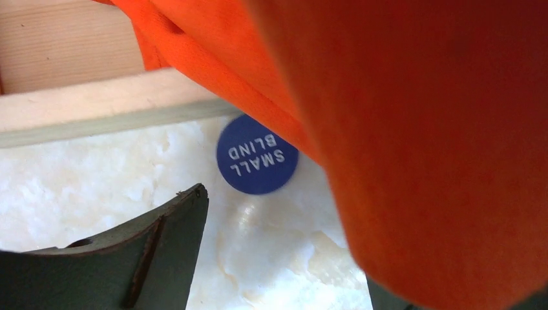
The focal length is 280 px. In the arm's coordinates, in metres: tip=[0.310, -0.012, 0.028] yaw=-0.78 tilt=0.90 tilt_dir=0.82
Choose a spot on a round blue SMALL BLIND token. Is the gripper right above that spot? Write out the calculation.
Round blue SMALL BLIND token: pixel (257, 158)
Going straight down, the gripper lands at: (279, 188)
Gap right in the picture ≈ -0.013 m
Gap up in the picture ≈ 0.017 m
Picture right, in the arm's axes = (cos(yaw), sin(yaw)) = (cos(-0.78), sin(-0.78)) = (0.711, -0.703)
Picture up, in the arm's axes = (-sin(yaw), cos(yaw)) = (0.703, 0.711)
Move = gap right × picture right + gap up × picture up = -0.013 × (0.711, -0.703) + 0.017 × (0.703, 0.711) = (0.003, 0.021) m
Goal = tip + move = (0.310, -0.012) + (0.003, 0.021) = (0.313, 0.009) m
Length of the move = √(0.003² + 0.021²) = 0.021 m
Lined up (within 0.02 m)? 0.021 ≥ 0.02, so no
